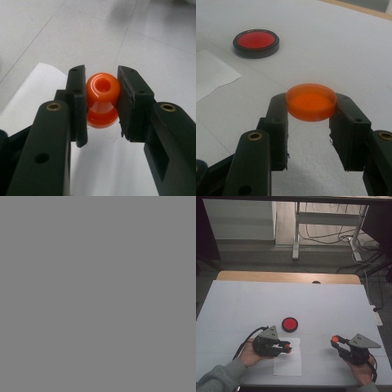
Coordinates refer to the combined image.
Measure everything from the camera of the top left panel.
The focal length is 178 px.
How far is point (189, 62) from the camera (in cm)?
21.7
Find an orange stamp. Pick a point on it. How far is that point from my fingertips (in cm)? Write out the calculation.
Where the fingertips would meet: at (96, 90), depth ≈ 10.8 cm
Orange stamp: at (102, 99), depth ≈ 9.5 cm
Forward = object depth − fingertip depth = 9.5 − 10.8 = -1.3 cm
Right of the fingertips ≈ 0.3 cm
Down from the fingertips ≈ 0.6 cm
Distance = √(forward² + right² + down²) = √((-1.3)² + 0.3² + 0.6²) = 1.5 cm
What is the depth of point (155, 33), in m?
0.237
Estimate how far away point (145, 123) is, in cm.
8.2
